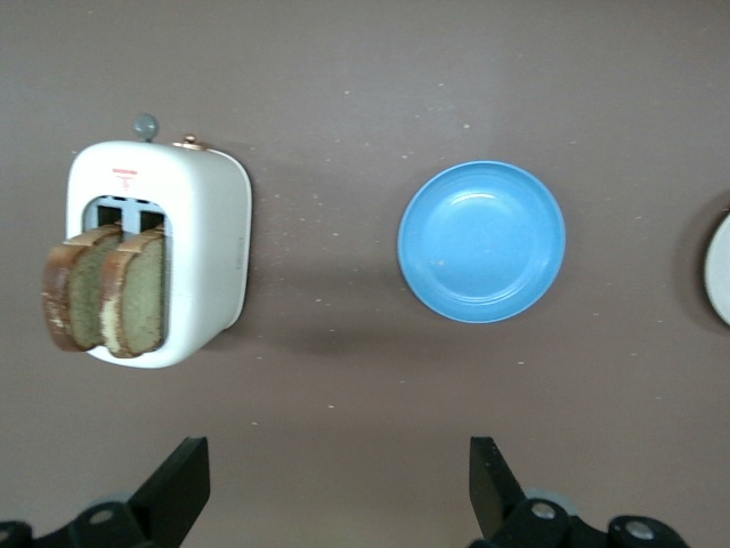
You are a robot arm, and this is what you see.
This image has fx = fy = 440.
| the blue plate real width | 199 mm |
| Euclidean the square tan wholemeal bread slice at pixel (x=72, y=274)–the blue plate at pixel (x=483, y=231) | 433 mm |
